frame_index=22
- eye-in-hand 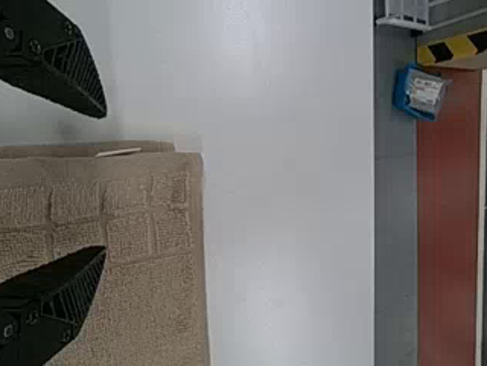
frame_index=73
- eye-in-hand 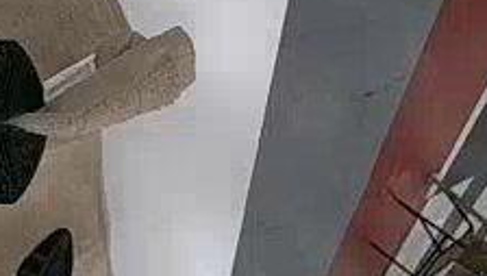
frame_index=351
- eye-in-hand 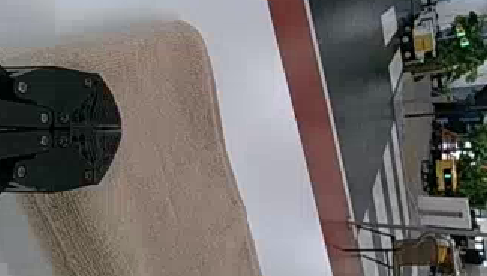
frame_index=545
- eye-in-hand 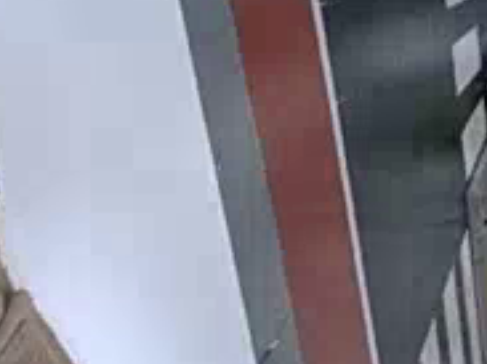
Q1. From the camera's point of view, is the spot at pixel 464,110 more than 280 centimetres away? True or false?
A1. true

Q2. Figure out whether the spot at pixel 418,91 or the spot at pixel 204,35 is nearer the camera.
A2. the spot at pixel 204,35

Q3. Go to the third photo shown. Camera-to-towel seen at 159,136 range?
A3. 24.6 centimetres

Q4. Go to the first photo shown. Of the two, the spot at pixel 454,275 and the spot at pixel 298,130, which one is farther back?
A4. the spot at pixel 454,275

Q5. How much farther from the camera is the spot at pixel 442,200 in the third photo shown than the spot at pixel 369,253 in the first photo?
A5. 658.0 centimetres

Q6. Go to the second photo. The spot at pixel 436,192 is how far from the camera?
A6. 381.3 centimetres

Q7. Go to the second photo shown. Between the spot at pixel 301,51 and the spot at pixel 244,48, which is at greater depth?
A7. the spot at pixel 301,51

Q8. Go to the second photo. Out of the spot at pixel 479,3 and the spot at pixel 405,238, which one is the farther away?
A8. the spot at pixel 405,238

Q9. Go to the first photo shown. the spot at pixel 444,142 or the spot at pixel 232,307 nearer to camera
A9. the spot at pixel 232,307

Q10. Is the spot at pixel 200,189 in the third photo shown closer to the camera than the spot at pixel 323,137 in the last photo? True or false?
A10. true

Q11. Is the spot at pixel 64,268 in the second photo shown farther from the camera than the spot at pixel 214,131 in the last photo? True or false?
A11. false

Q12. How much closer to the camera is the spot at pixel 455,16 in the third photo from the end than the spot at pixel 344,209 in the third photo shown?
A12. 105.4 centimetres

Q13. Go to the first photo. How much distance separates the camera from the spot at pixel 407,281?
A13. 198.0 centimetres

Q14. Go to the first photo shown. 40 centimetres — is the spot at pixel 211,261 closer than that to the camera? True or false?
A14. true

